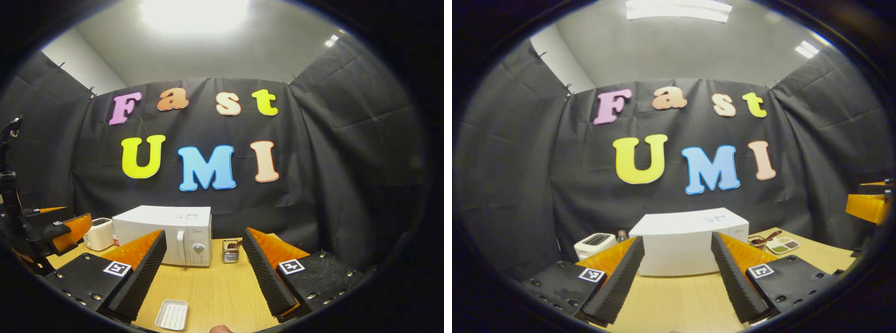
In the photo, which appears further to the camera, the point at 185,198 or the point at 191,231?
the point at 185,198

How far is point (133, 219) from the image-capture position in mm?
483

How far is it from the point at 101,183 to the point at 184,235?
77.3cm

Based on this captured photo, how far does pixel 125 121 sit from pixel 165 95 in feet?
1.23

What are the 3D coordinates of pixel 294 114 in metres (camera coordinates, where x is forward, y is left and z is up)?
(0.983, -0.569, 0.450)

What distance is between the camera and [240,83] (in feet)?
3.42

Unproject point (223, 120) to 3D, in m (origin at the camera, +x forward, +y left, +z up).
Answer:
(0.970, -0.017, 0.357)

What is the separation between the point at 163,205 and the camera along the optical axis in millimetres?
842

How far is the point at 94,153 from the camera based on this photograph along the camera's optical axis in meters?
0.78

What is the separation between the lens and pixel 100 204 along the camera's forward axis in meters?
0.75

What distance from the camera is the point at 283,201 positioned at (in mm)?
905

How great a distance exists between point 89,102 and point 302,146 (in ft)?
6.00

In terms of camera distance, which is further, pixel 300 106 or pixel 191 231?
pixel 300 106

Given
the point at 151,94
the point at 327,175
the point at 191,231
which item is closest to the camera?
the point at 191,231

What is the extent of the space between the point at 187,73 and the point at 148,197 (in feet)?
7.14

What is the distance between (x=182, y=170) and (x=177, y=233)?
0.49 meters

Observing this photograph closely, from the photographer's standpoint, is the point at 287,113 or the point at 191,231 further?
the point at 287,113

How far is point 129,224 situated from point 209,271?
39.6 cm

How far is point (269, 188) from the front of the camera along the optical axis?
919mm

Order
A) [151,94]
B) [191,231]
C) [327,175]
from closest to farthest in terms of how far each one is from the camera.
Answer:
[191,231] → [327,175] → [151,94]

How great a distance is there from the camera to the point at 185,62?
1.66 meters

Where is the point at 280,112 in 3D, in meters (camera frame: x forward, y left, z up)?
(1.014, -0.462, 0.467)

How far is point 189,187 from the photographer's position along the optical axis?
875 mm
